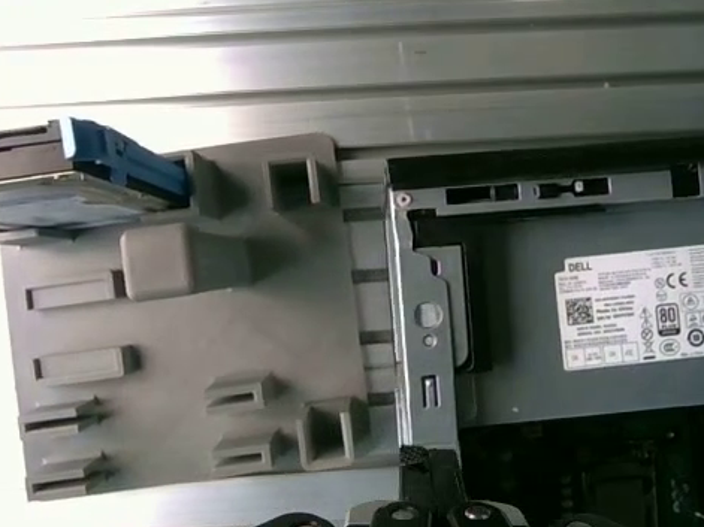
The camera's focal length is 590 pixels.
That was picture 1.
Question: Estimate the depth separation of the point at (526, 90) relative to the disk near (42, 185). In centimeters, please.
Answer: Depth difference is 13.1 cm.

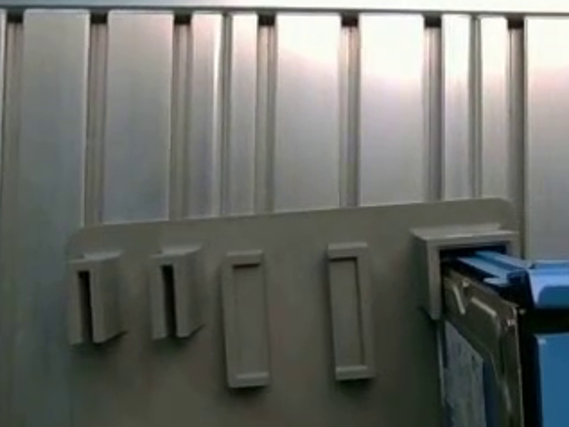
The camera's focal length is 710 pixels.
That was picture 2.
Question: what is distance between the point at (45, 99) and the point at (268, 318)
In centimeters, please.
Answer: Estimated: 14.6 cm.

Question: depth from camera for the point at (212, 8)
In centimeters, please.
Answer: 33.8 cm or so.

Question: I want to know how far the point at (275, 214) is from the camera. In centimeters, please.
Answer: Estimated at 32.9 cm.

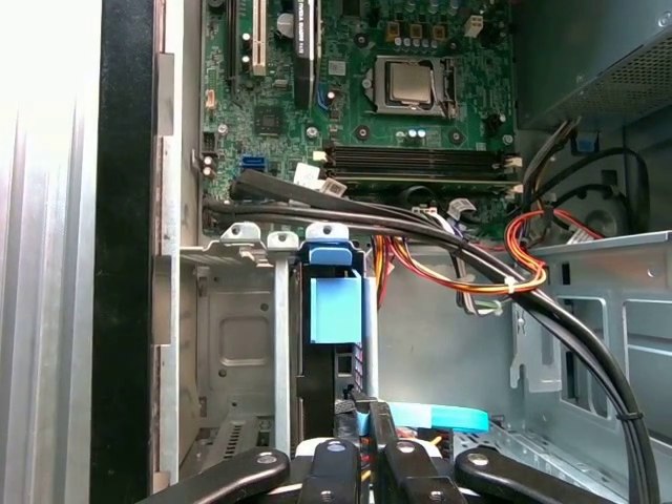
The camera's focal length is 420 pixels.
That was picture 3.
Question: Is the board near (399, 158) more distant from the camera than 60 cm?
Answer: No

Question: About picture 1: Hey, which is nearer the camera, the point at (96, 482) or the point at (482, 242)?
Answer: Closer: the point at (482, 242)

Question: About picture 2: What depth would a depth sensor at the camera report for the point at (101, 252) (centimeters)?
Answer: I'd say 33.4 cm.

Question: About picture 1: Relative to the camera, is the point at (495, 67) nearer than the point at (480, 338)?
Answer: No

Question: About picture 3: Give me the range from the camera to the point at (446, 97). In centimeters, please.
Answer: Maybe 32.5 cm.

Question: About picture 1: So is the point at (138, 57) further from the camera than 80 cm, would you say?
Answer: No

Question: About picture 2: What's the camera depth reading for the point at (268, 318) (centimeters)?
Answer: I'd estimate 32.8 cm.

